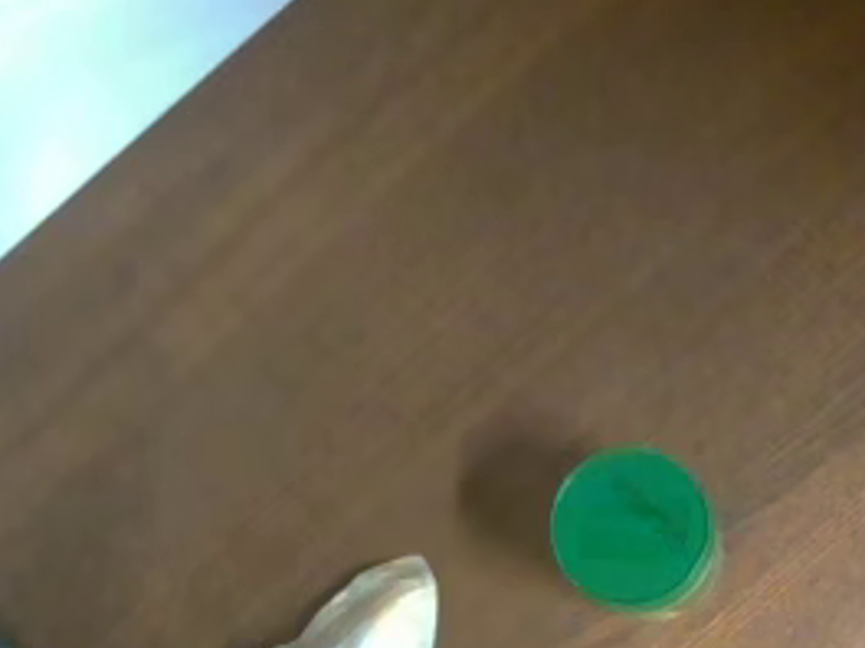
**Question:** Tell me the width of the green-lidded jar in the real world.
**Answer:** about 67 mm

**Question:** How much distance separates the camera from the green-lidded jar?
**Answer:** about 436 mm

